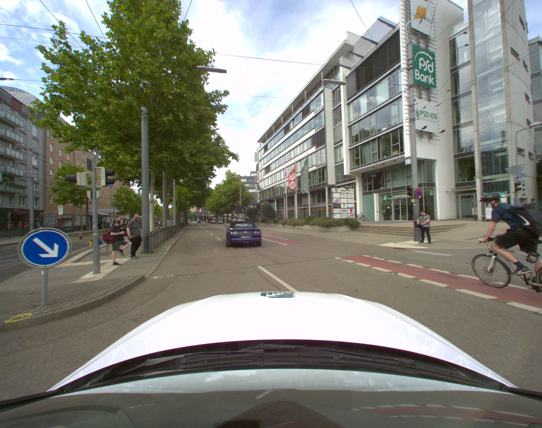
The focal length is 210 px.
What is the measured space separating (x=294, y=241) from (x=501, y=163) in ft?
86.4

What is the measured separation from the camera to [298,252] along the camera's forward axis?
899 centimetres

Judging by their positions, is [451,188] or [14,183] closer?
[451,188]

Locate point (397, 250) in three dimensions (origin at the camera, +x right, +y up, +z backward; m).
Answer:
(5.78, -1.66, -9.41)

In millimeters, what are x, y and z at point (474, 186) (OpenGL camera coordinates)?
(20619, 2763, -20687)

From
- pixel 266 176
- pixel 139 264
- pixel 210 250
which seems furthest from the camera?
pixel 266 176

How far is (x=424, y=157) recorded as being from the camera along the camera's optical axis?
68.2 feet

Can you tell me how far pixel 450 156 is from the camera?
22320 mm

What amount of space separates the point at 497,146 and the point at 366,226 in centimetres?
1551

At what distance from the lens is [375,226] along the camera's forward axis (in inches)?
708

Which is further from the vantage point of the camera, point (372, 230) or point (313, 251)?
point (372, 230)

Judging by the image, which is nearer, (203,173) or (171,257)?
(171,257)

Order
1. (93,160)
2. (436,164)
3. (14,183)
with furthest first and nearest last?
(14,183), (436,164), (93,160)

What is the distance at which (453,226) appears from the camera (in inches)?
619

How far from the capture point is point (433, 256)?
771cm

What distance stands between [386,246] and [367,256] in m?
3.84

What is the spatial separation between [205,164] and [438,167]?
76.8 ft

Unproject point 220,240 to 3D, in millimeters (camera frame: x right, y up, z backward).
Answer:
(-3821, -1945, -15940)

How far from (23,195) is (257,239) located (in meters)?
49.0

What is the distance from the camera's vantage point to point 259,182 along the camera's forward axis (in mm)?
65164

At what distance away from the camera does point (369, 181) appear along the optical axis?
29615mm

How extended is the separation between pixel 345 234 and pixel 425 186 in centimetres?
1161

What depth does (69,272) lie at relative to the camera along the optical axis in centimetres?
672
